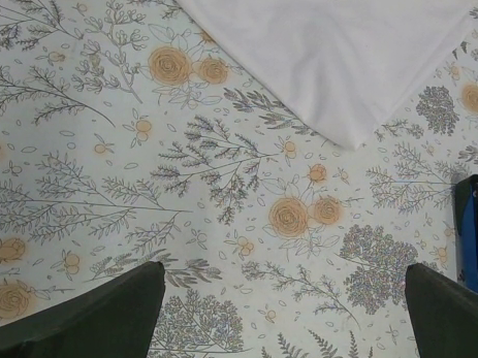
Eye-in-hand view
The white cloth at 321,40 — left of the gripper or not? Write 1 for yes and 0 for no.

0

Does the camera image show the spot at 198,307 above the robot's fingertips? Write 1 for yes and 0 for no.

0

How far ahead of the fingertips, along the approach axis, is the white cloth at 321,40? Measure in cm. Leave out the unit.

32.9

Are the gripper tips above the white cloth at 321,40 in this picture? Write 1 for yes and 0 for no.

0

